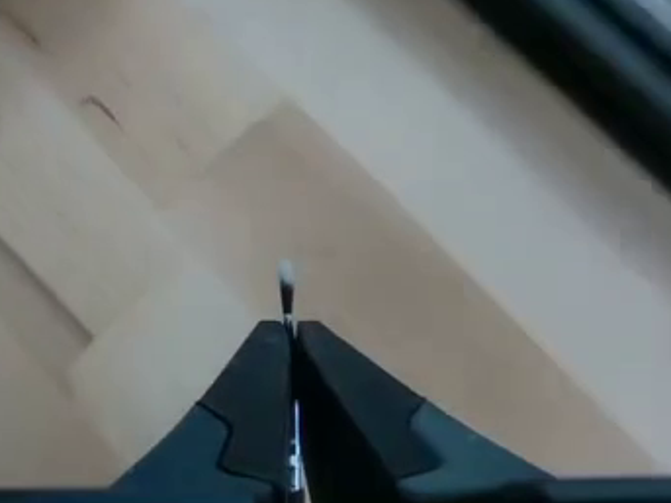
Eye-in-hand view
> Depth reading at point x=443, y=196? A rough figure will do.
16 cm
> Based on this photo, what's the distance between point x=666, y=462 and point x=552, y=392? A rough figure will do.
3 cm
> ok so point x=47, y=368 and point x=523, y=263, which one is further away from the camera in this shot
point x=523, y=263
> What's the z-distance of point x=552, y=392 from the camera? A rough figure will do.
16 cm
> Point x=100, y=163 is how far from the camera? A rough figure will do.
15 cm
